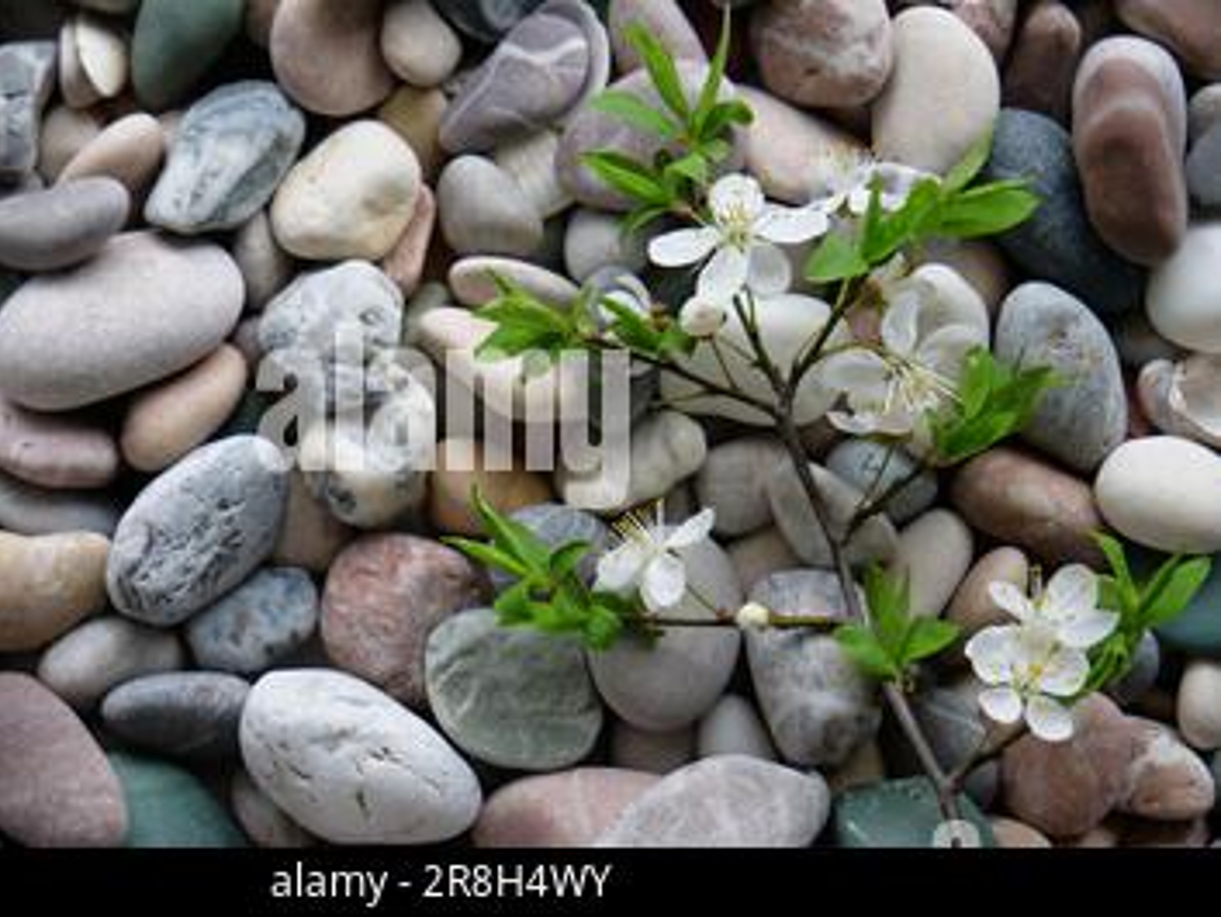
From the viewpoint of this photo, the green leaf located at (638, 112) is 43.3 centimetres away.
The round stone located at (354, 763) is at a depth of 43.5 centimetres.
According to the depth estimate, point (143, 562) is 44.3 centimetres from the camera.
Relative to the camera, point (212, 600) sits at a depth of 45.3 centimetres.
